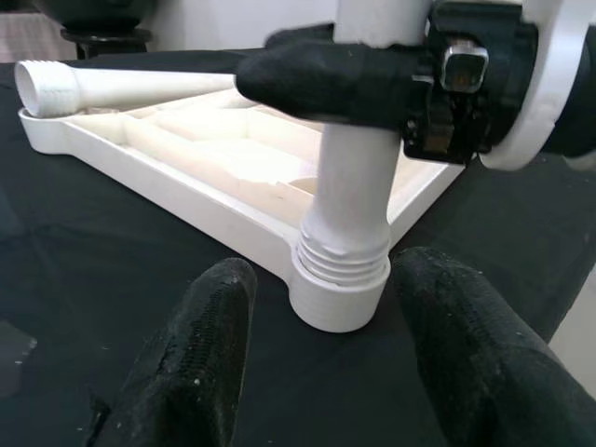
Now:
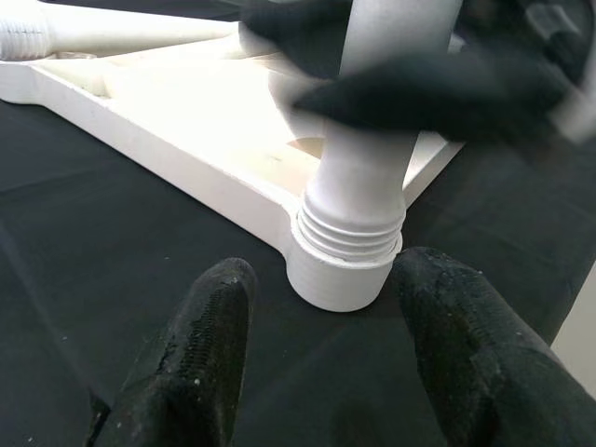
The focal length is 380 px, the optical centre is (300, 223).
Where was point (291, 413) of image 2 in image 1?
[294, 423]
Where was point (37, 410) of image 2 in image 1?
[73, 421]
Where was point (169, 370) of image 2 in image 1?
on the gripper
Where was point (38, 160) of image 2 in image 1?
[67, 203]
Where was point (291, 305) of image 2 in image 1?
[295, 328]
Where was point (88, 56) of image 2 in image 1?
[112, 111]
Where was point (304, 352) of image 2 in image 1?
[306, 369]
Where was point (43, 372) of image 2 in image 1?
[76, 388]
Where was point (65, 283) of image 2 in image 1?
[93, 311]
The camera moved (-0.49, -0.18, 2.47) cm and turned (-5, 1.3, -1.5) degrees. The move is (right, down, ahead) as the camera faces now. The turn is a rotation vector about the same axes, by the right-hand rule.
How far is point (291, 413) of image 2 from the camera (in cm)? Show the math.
Same point in image 1: (294, 423)
Lens distortion: small
Corrected for the turn = (294, 423) rotated by (5, -1.3, 1.5) degrees = (281, 382)
Shift in y = 382 - 413 = -31 px
Pixels from centre = 382 - 223 = 159 px
Depth = (focal length * move down - pixels from centre * move ahead) / shift = (380 * (-0.18) - 159 * 2.47) / (-31) = (-68.4 - 392.73) / (-31) = -461.13 / (-31) = 14.9 cm
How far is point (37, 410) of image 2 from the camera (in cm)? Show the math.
Same point in image 1: (73, 421)
Lens distortion: small
Corrected for the turn = (73, 421) rotated by (5, -1.3, 1.5) degrees = (66, 377)
Shift in y = 377 - 410 = -33 px
Pixels from centre = 377 - 223 = 154 px
Depth = (focal length * move down - pixels from centre * move ahead) / shift = (380 * (-0.18) - 154 * 2.47) / (-33) = (-68.4 - 380.38) / (-33) = -448.78 / (-33) = 13.6 cm
